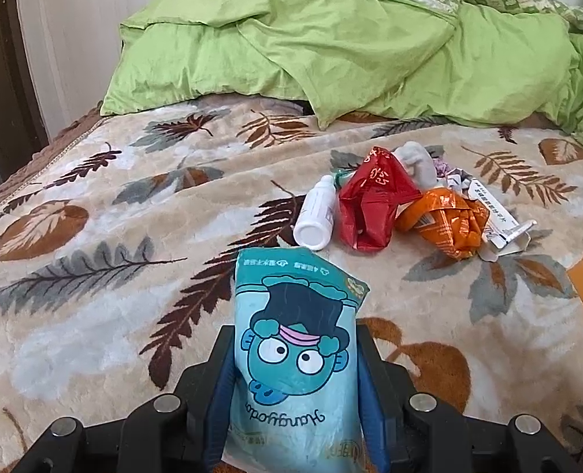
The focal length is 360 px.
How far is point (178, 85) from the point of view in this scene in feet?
1.89

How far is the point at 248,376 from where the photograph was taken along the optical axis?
0.09 metres

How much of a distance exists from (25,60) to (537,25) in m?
1.31

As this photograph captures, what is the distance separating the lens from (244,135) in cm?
50.2

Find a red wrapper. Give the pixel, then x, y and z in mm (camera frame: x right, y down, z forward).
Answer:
(372, 199), at (66, -30, 283)

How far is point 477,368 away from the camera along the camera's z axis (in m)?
0.19

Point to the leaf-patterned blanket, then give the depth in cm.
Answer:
(78, 321), 22.6 cm

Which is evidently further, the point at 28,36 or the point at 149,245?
the point at 28,36

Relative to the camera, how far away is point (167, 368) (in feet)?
0.65

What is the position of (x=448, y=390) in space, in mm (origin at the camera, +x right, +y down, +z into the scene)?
(90, 88, 177)

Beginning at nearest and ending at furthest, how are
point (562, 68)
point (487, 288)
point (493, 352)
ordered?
point (493, 352), point (487, 288), point (562, 68)

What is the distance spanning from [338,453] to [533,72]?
0.69 metres

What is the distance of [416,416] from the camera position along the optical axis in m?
0.07

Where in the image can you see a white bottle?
(316,217)

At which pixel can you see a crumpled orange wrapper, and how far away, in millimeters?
(447, 222), 253 millimeters

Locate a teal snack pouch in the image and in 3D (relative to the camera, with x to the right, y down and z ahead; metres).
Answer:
(297, 297), at (0.002, 0.019, 0.108)

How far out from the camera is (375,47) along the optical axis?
0.50 metres

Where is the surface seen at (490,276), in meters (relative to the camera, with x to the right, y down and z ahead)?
(0.161, 0.031, 0.255)

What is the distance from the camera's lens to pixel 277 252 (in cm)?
11.8

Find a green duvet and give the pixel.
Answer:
(354,50)

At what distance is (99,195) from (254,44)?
0.34m

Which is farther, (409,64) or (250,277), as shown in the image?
(409,64)

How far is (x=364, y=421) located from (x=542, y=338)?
192mm
